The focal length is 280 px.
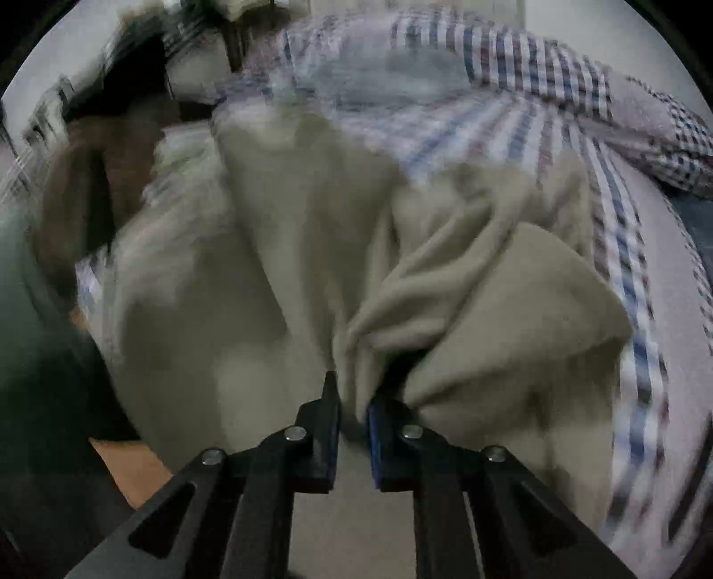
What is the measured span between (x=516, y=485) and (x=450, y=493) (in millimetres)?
20

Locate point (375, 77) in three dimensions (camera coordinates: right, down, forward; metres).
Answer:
(0.048, -0.484, 0.426)

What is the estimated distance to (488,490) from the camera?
54 mm

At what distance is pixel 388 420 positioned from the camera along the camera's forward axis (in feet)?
0.300

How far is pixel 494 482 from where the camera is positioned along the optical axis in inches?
2.18

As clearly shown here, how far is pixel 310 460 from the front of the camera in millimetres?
74

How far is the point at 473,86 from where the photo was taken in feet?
1.346

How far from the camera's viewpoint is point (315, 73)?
0.420 meters

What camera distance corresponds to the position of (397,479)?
66mm

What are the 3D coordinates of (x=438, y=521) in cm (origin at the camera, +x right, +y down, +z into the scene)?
(1.9, 4.8, 4.5)

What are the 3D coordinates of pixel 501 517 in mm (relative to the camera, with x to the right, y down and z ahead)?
(35, 50, 43)

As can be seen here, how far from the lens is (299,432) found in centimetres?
8.1

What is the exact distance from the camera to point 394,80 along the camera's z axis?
42.5cm
